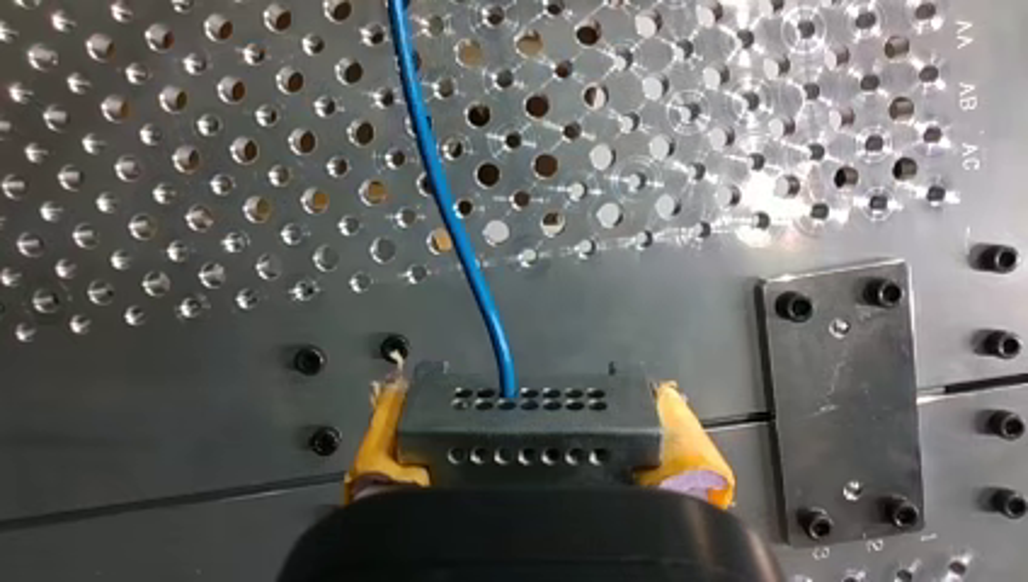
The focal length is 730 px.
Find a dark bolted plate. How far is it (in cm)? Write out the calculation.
Position in the image: (842, 406)
Endpoints: (831, 268), (852, 539)
Span in the image = √((852 - 831)² + (539 - 268)²) = 272 px
Physical span ≈ 9.9 cm
Distance from the camera = focal length × physical span / span in the image = 730 × 9.9 / 272 = 26.6 cm
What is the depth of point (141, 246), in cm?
25.4
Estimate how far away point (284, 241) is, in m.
0.254
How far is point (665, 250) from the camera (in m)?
0.254
